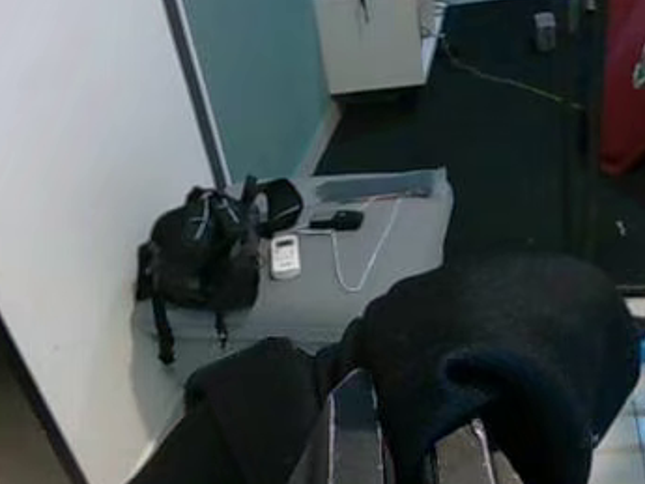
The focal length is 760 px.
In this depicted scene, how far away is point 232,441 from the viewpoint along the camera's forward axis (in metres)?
0.118

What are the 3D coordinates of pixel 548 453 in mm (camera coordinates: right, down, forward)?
(29, 27, 96)

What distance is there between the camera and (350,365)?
0.327ft

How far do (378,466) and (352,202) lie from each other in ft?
4.409

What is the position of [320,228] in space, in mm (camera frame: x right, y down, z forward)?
(-5, -22, 1342)

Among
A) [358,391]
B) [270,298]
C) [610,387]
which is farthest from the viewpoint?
[270,298]

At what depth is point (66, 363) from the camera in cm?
111.8

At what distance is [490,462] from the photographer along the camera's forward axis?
0.260ft

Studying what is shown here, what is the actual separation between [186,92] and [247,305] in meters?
0.519

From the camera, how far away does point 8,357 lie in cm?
101.2

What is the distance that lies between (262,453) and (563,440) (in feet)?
0.148

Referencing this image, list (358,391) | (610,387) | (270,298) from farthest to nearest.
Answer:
(270,298)
(610,387)
(358,391)

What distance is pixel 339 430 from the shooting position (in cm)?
8.1

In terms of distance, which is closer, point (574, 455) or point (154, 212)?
point (574, 455)

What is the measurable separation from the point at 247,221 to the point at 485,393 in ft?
3.932

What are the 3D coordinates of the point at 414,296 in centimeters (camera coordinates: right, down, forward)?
(1.3, 0.8, 11.1)

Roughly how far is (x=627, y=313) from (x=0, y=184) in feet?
3.365

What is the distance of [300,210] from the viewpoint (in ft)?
4.548

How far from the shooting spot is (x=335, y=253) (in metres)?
1.276

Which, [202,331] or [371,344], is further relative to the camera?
[202,331]

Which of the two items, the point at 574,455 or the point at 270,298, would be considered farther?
the point at 270,298

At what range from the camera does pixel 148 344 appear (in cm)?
131.4
